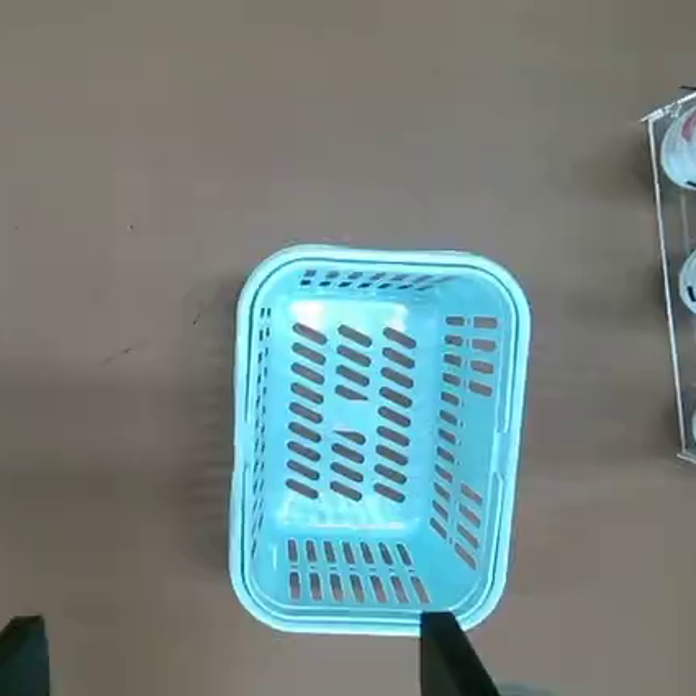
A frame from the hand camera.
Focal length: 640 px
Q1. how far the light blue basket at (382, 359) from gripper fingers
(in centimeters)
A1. approximately 44.9 centimeters

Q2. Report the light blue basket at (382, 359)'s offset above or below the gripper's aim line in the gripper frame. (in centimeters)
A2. up by 3.8 centimeters

